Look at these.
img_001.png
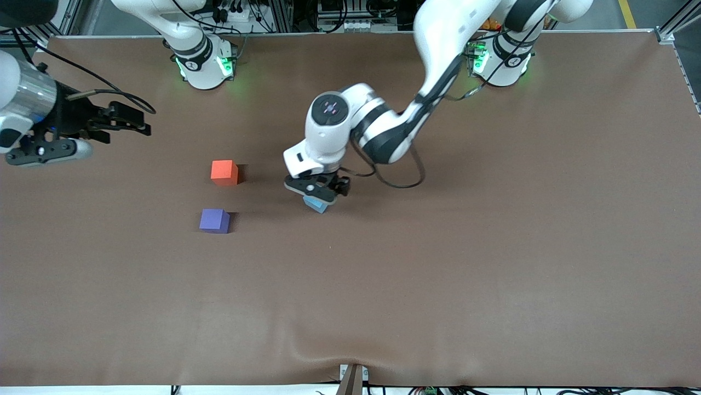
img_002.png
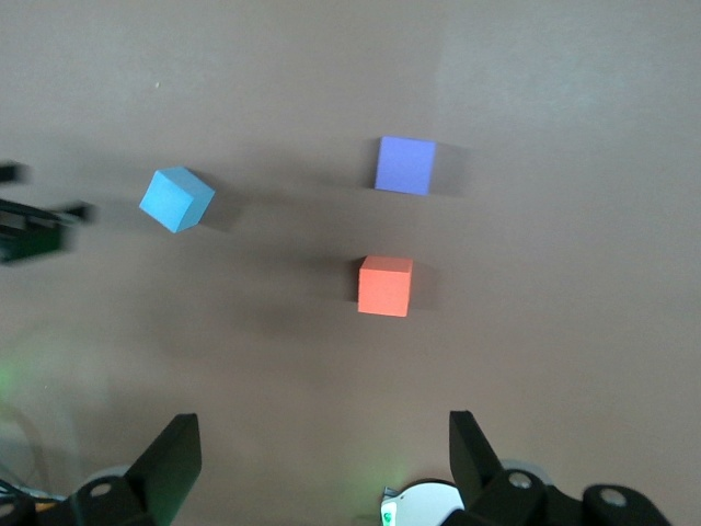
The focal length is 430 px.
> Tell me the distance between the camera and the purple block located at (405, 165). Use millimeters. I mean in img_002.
About 487 mm
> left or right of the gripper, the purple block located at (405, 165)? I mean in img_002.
Right
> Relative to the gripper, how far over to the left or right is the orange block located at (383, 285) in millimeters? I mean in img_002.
Right by 53 mm
